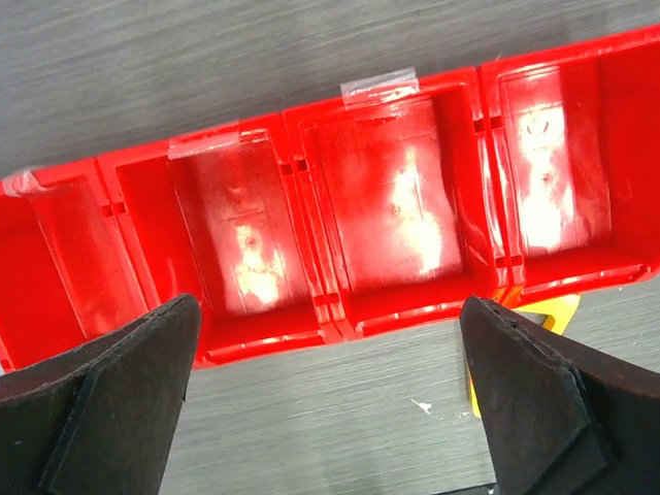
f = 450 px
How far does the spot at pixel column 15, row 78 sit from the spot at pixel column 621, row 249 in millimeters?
About 491mm
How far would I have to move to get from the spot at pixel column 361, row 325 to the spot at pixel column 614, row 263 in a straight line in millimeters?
About 196mm
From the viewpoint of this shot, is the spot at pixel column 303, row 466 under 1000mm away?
Yes
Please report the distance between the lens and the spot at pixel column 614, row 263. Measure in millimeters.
About 326mm
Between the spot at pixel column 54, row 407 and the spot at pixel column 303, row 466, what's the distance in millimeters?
About 406mm
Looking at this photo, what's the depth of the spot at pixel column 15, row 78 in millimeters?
About 351mm
